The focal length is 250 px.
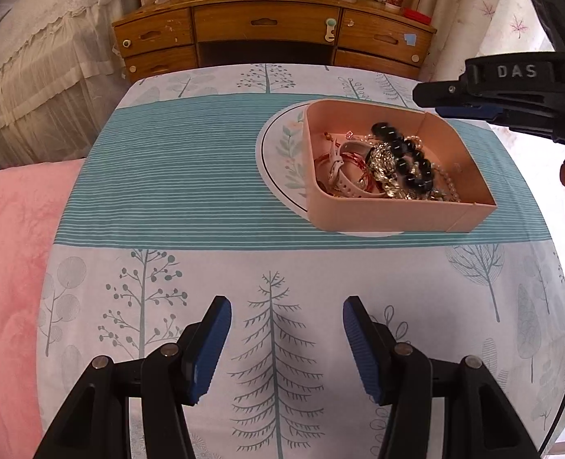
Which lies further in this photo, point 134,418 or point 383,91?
point 383,91

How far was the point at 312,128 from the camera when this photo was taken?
0.799 feet

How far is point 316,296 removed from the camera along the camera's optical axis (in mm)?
178

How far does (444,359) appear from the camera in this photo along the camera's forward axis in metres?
0.151

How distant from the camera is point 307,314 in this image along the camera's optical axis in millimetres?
171

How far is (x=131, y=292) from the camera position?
172mm

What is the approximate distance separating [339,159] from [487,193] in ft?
0.496

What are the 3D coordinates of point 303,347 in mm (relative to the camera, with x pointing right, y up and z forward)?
(14, -81, 159)

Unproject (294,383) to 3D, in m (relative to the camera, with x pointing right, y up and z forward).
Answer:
(0.008, -0.104, 0.147)

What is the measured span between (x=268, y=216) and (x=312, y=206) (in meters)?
0.041

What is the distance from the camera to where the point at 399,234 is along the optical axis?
0.206 metres

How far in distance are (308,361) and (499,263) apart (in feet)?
0.739

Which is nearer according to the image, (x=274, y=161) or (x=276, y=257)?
(x=276, y=257)

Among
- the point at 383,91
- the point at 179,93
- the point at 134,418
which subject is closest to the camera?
the point at 134,418

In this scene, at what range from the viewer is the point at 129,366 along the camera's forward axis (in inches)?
2.69

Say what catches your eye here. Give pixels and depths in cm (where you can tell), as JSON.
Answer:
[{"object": "tree-patterned cloth", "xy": [172, 180], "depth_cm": 22.6}, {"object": "black bead bracelet", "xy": [410, 156]}, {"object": "pink tray", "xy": [396, 217], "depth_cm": 18.4}]

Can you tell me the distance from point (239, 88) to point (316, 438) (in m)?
0.398

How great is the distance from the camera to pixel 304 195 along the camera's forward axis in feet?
0.728
